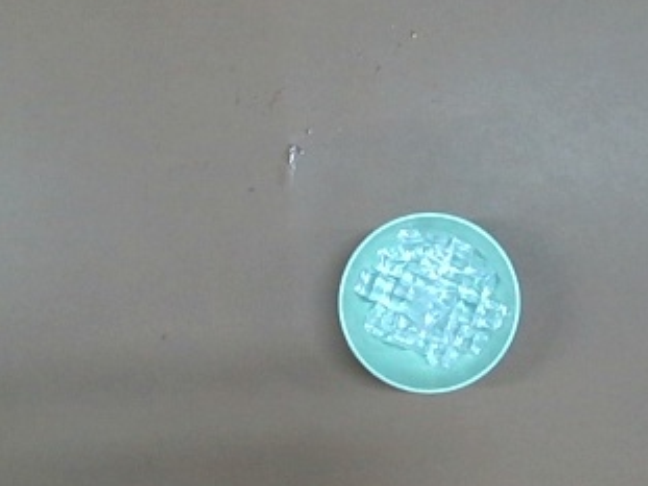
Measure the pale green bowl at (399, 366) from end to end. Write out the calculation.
Physical size ≈ 13.7 cm
Opposite edges: (338, 303), (519, 303)
Apparent size = 519 - 338 = 181 px
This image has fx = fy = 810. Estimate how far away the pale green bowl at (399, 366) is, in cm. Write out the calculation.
Depth = focal length * physical size / apparent size = 810 * 13.7 / 181 = 61.3 cm
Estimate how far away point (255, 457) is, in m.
0.672
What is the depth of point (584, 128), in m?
0.634
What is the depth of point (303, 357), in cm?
66.3
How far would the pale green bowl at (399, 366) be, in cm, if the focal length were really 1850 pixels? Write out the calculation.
Depth = focal length * physical size / apparent size = 1850 * 13.7 / 181 = 140.0 cm
